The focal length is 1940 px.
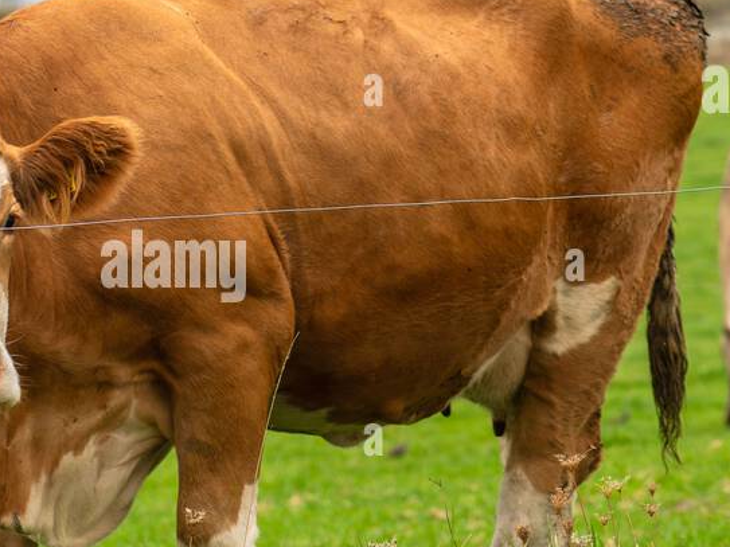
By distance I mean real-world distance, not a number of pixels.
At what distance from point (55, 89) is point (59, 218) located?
0.61 metres

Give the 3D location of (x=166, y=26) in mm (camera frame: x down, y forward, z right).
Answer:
(-802, 6266, -644)

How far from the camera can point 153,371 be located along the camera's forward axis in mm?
5928

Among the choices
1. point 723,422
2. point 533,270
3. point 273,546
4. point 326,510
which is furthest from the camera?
point 723,422

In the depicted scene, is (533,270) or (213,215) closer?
(213,215)

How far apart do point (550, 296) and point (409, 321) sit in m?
1.00

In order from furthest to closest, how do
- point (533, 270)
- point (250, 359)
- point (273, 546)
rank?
point (273, 546), point (533, 270), point (250, 359)

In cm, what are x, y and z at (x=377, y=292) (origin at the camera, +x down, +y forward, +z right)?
(6, 652, 4)

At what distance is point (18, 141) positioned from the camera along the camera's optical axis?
591 cm

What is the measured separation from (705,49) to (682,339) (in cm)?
129

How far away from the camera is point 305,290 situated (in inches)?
248

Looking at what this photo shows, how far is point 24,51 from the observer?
6.09 metres

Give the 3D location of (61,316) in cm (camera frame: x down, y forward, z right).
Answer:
(13, 574, -91)

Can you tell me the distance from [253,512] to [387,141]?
1.43m

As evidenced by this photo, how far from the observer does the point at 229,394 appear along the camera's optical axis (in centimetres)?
581

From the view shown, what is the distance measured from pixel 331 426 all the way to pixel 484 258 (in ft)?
2.64

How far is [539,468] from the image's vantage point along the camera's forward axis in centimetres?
751

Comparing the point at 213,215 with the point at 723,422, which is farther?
the point at 723,422

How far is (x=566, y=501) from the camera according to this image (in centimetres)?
597

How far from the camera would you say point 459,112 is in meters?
6.87

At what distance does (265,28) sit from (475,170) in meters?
0.90

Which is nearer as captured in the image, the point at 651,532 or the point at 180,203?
the point at 180,203

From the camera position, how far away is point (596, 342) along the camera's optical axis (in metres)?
7.72
